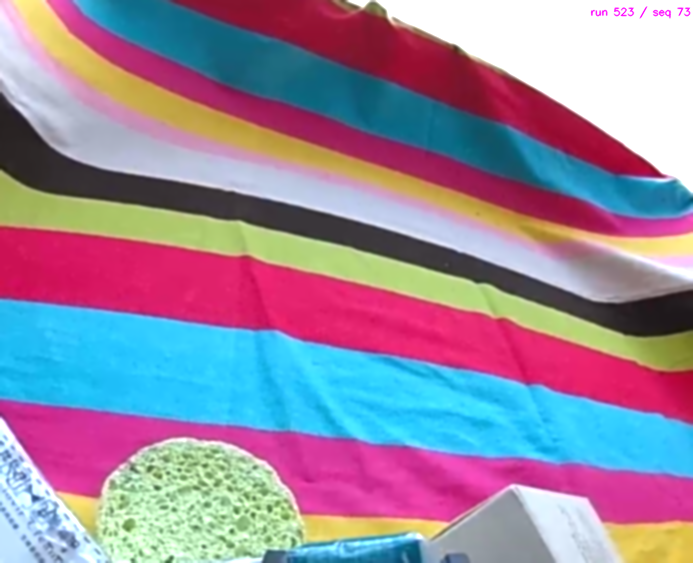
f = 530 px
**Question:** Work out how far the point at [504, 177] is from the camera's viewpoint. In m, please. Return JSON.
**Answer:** {"result_m": 0.593}

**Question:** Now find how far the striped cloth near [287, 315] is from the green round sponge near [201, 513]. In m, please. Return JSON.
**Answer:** {"result_m": 0.143}

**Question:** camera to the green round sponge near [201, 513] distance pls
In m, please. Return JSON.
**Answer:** {"result_m": 0.173}

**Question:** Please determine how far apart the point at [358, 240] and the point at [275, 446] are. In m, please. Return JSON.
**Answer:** {"result_m": 0.208}

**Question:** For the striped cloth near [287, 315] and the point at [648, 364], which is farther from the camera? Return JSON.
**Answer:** {"result": "point at [648, 364]"}

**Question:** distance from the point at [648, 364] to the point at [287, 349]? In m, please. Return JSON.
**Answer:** {"result_m": 0.380}

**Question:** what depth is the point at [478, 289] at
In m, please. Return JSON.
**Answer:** {"result_m": 0.417}

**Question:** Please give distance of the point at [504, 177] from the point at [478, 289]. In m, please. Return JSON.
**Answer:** {"result_m": 0.232}

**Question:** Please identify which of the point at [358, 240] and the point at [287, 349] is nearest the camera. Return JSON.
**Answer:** {"result": "point at [287, 349]"}

